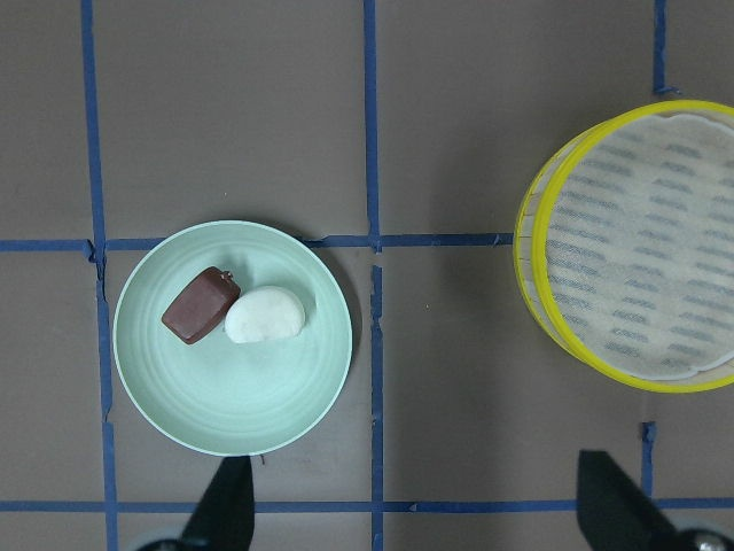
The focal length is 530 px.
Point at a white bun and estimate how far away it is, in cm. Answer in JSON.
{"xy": [265, 315], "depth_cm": 43.2}
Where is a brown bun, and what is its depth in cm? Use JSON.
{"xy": [201, 307], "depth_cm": 42.9}
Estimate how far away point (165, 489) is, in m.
0.486
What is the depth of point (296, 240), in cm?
46.9
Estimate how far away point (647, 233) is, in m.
0.432
